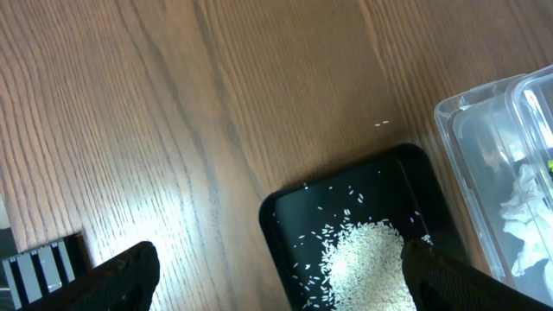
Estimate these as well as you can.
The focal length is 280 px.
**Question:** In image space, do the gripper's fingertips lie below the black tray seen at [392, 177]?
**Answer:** Yes.

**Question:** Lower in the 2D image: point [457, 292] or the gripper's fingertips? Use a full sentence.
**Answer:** Point [457, 292] is lower in the 2D image.

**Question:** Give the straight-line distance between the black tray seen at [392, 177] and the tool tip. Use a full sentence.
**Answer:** Distance from the claw tips to the black tray seen at [392, 177] is estimated at 263 millimeters.

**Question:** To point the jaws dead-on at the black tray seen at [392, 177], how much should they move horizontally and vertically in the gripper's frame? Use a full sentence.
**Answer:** Aligning the claw with the black tray seen at [392, 177] in the gripper's own frame takes 131 millimeters to the right and 92 millimeters down.

